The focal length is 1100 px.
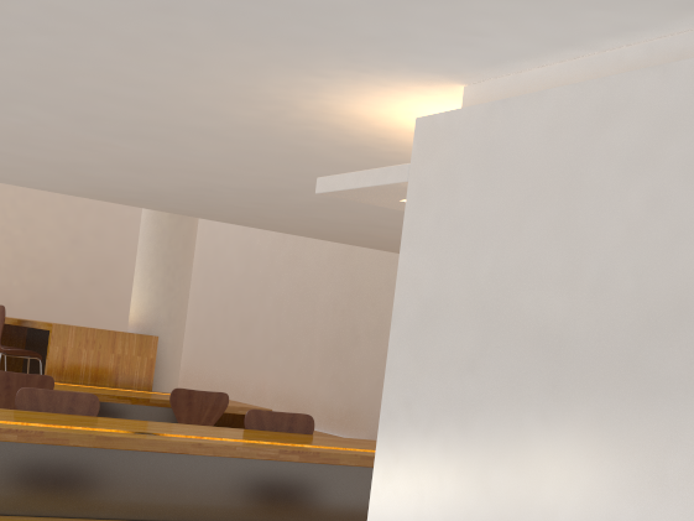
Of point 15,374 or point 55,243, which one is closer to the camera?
point 15,374

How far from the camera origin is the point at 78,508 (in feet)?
12.8

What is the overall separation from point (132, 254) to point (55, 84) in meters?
10.3

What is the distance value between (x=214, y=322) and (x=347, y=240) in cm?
870

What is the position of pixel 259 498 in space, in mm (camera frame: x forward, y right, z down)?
(4310, -347, 945)

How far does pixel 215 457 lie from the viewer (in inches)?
166

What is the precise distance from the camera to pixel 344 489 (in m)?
4.52

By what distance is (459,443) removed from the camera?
0.83 metres

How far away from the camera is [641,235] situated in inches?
28.1

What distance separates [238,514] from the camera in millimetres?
4258

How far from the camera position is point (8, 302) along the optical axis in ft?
34.4

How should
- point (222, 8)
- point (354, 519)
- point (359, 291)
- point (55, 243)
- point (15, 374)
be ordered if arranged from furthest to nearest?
point (55, 243), point (359, 291), point (15, 374), point (354, 519), point (222, 8)

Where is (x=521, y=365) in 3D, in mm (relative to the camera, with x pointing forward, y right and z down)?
(785, 122, 74)

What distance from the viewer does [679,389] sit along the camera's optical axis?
2.19 ft

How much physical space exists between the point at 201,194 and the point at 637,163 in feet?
3.78

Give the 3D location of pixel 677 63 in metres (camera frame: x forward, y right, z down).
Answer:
(0.71, 0.20, -0.12)

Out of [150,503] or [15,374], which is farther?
[15,374]

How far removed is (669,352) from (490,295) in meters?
0.17

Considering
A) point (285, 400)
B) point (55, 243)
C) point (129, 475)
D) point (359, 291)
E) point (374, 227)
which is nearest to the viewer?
point (374, 227)

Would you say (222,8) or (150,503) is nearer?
(222,8)

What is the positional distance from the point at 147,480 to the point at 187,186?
8.47ft

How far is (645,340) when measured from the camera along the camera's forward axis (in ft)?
2.28

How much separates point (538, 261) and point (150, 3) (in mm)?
331
